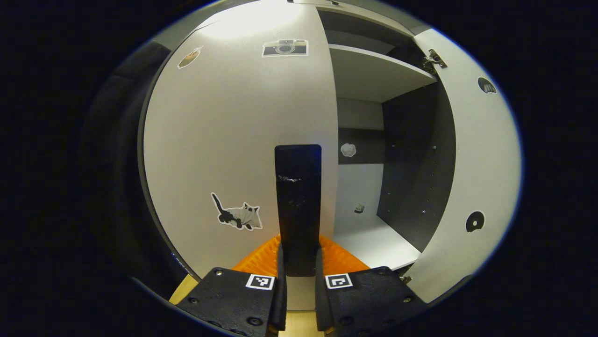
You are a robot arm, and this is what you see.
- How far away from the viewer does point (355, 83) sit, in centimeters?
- 28.9 centimeters.
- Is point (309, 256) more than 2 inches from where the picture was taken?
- Yes.
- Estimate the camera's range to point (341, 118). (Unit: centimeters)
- 41.9 centimeters.
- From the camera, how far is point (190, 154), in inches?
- 4.9 inches.
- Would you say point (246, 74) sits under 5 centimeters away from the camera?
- No.
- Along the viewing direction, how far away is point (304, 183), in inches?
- 3.6 inches.
